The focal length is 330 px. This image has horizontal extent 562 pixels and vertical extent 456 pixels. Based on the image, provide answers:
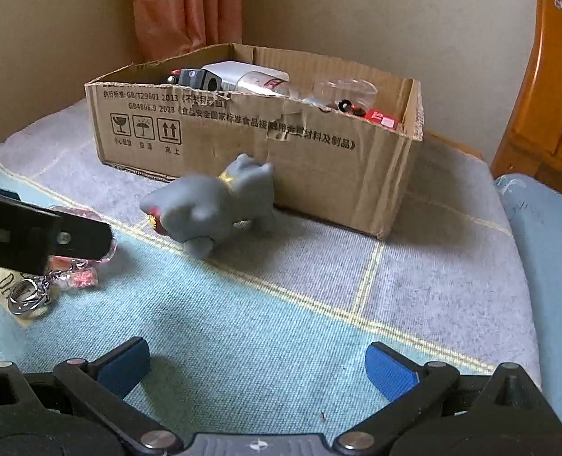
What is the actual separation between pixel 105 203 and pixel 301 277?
156mm

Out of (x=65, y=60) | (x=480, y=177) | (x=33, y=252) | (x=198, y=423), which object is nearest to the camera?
(x=33, y=252)

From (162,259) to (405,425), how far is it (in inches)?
6.60

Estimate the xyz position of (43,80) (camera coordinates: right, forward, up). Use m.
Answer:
(-0.454, 0.494, 0.307)

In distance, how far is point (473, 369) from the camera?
0.503 feet

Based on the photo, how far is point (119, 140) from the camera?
0.812ft

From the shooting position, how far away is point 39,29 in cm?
43.1

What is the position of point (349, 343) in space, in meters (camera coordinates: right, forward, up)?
(0.036, 0.162, -0.058)

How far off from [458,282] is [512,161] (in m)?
0.631

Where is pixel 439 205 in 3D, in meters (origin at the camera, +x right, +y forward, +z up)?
(0.141, 0.276, 0.023)

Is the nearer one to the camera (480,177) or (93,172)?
(93,172)

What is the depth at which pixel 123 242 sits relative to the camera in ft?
0.659

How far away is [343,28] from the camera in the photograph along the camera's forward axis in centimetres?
79.3

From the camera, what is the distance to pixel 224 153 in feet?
0.732

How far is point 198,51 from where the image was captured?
35.4cm

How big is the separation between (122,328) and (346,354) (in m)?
0.115

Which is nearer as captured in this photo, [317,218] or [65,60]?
[317,218]

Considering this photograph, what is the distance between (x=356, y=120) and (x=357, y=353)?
0.125 metres

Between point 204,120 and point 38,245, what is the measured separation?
0.142 m

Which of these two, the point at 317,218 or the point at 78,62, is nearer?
the point at 317,218

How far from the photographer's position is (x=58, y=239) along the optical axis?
4.33 inches

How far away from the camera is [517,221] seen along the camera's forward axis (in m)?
0.502

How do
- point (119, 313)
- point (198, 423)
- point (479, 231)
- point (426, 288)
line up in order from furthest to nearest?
point (479, 231) → point (426, 288) → point (119, 313) → point (198, 423)
